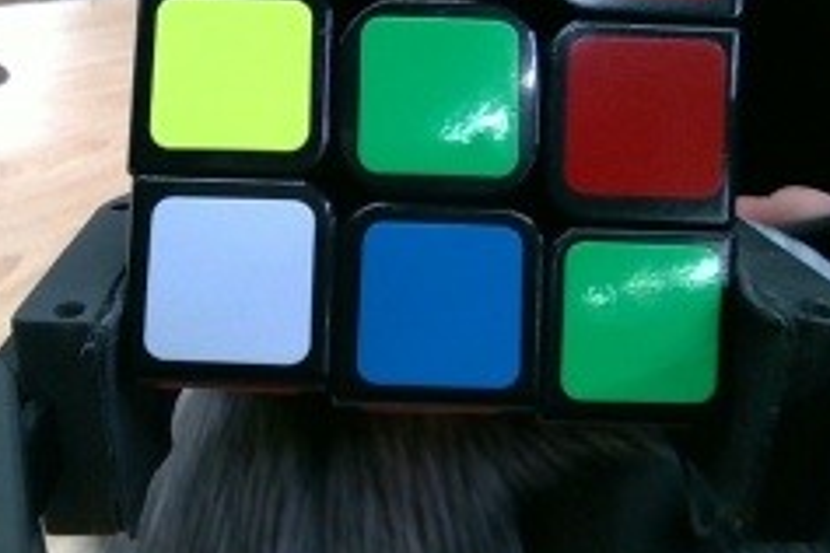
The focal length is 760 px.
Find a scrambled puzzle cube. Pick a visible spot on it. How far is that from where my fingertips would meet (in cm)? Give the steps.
Where the fingertips would meet: at (392, 240), depth ~ 11.2 cm
Scrambled puzzle cube: at (436, 57), depth ~ 7.7 cm
Ahead = object depth - fingertip depth = 7.7 - 11.2 = -3.5 cm
Right of the fingertips ~ 0.1 cm
Down from the fingertips ~ -1.9 cm
Straight-line distance = sqrt(ahead**2 + right**2 + down**2) = sqrt((-3.5)**2 + 0.1**2 + (-1.9)**2) = 4.0 cm
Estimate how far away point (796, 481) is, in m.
0.071
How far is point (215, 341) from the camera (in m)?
0.077
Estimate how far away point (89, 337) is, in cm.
7.2
